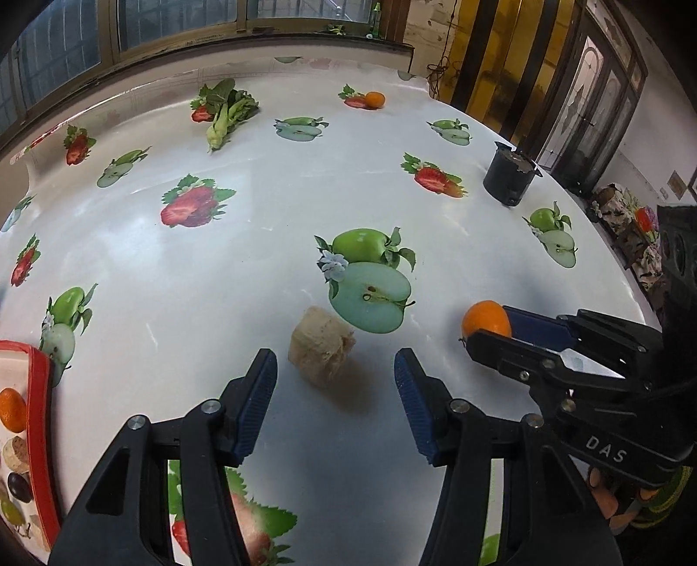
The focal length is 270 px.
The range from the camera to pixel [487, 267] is 21.2 centimetres.
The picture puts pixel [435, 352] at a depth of 16.3 centimetres.
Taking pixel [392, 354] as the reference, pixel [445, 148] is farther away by 18.2 centimetres.
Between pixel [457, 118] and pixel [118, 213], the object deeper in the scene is pixel [457, 118].
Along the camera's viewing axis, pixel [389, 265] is 20.0 centimetres out.
